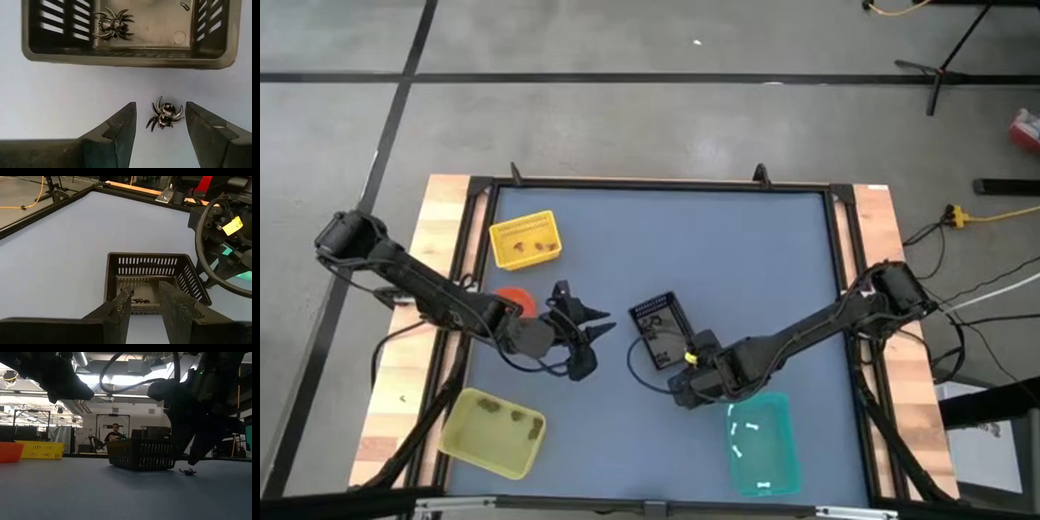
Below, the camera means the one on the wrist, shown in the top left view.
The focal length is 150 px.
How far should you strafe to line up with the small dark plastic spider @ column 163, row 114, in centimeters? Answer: right by 0.3
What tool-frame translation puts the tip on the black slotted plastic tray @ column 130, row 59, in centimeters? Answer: left by 1.9, up by 4.1 and back by 2.0
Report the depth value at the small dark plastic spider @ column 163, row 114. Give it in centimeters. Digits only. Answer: 12.6
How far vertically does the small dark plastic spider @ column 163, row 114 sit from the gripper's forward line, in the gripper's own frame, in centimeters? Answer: down by 1.3
